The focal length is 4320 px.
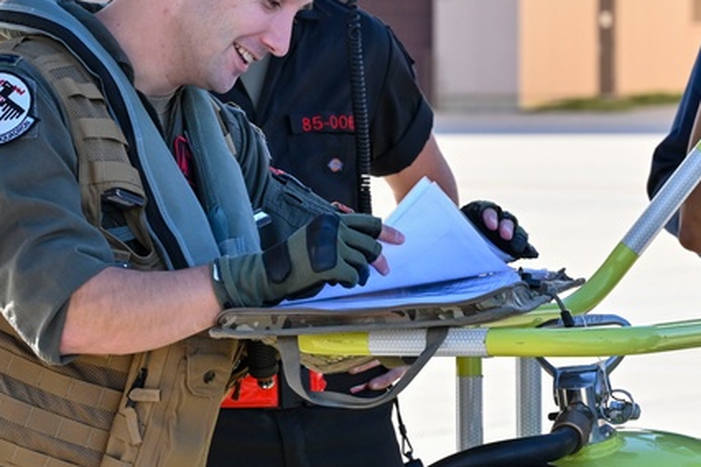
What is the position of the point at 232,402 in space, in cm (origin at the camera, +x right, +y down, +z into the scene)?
(-21, 30, 758)

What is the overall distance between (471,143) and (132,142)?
163 feet

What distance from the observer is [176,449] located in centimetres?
579

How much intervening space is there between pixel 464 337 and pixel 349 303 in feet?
0.61

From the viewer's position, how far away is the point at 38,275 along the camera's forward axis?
5.38 m

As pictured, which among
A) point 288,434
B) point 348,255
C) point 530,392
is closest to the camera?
point 348,255

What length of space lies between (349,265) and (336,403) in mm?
678

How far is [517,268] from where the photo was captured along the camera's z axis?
18.8 feet

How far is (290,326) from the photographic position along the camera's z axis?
17.7 ft

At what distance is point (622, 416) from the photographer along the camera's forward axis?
6055 millimetres

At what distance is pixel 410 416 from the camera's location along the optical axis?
17551 mm

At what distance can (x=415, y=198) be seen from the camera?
19.1 ft

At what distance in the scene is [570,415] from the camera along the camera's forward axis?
231 inches

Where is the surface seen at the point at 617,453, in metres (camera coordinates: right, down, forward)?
(0.37, 0.30, 5.95)

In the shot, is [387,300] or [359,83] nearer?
[387,300]

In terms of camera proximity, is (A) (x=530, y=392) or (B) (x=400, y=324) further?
(A) (x=530, y=392)

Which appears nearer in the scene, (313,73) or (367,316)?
(367,316)

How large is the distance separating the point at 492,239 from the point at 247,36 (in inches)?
19.3

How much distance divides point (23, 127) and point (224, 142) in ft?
2.54

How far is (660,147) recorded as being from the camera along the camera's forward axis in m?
7.94

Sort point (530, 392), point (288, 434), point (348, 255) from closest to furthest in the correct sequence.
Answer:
point (348, 255) < point (530, 392) < point (288, 434)

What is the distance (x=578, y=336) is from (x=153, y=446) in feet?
2.16

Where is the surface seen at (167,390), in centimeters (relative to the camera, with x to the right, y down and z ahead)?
(-24, 21, 574)
